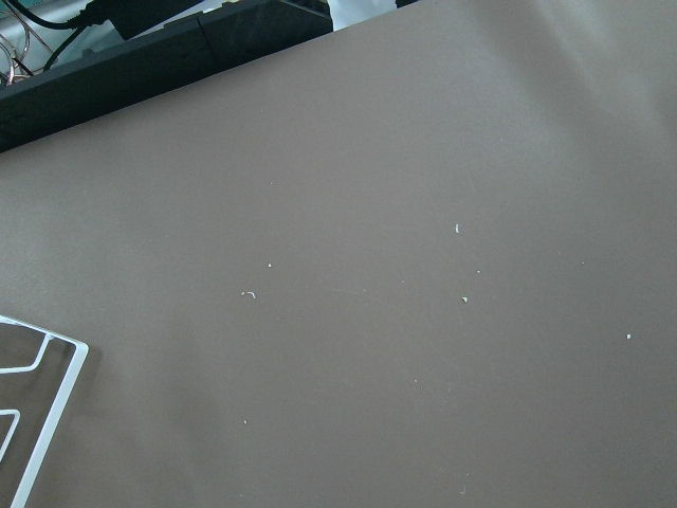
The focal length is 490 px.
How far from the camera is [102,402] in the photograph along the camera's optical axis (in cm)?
35.8

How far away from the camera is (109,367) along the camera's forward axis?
365mm

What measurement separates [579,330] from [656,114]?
0.630ft

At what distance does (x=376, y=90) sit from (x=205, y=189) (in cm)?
16.4

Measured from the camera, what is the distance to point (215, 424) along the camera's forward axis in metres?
0.351

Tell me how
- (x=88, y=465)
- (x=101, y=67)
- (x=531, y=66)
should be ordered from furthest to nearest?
1. (x=531, y=66)
2. (x=101, y=67)
3. (x=88, y=465)

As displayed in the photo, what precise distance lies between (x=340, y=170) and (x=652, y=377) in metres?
0.273

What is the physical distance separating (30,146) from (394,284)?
326mm

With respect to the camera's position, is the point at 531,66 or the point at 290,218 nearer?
the point at 290,218

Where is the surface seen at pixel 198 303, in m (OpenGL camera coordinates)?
(-0.107, -0.035, -0.374)

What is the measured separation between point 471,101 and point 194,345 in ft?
0.966

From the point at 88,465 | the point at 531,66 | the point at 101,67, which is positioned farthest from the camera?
the point at 531,66

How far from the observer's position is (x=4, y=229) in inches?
15.61

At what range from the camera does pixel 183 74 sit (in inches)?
16.25

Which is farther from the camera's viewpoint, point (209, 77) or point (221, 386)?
point (209, 77)

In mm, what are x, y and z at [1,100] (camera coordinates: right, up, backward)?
(-254, 118, -369)

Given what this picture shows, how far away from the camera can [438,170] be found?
39.3cm

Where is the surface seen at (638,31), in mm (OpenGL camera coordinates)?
(255, 193, -417)

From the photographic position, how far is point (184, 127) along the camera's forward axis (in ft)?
1.355

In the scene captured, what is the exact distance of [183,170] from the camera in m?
0.403

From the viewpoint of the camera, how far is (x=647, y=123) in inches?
15.55

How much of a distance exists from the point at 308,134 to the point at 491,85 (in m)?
0.158

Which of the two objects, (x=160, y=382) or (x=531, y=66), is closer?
(x=160, y=382)
